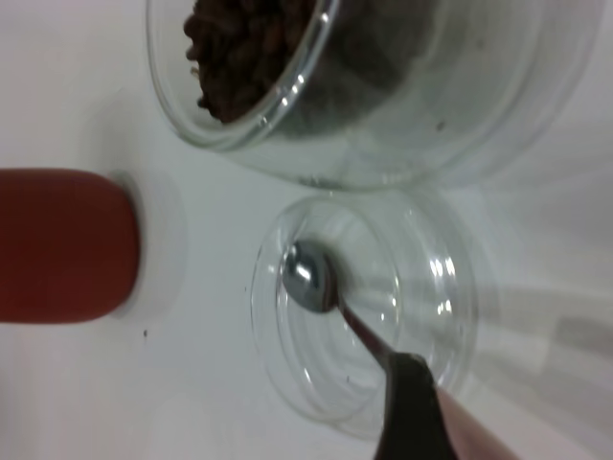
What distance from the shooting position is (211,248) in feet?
0.961

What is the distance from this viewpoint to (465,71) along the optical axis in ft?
0.572

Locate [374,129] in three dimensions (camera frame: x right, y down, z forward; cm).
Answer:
(2.5, -3.7, 20.4)

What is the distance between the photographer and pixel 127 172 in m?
0.369

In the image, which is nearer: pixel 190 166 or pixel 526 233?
pixel 526 233

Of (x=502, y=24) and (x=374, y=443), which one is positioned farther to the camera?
(x=374, y=443)

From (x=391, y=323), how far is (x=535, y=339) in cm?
5.2

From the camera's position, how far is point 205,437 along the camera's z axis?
293mm

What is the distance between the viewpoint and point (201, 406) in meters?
0.297

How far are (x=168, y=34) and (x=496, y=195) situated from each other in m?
0.229

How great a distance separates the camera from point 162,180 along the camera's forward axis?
0.333m

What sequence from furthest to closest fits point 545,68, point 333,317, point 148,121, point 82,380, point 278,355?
point 82,380
point 148,121
point 278,355
point 333,317
point 545,68

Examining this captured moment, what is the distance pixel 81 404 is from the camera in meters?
0.419

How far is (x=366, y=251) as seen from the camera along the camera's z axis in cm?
21.1

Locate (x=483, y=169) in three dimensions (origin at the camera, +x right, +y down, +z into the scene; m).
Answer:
(0.055, -0.020, 0.176)

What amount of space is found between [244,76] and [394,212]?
74 millimetres

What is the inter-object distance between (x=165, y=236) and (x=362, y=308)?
6.15 inches

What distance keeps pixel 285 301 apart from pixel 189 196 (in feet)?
0.315

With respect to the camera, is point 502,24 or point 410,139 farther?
point 410,139

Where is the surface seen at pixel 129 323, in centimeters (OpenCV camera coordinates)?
(-10.7, 5.4, 36.3)

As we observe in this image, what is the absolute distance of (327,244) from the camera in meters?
0.226

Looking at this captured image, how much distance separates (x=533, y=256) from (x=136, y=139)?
0.870ft

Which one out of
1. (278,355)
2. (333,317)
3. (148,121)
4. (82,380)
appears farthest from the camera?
(82,380)
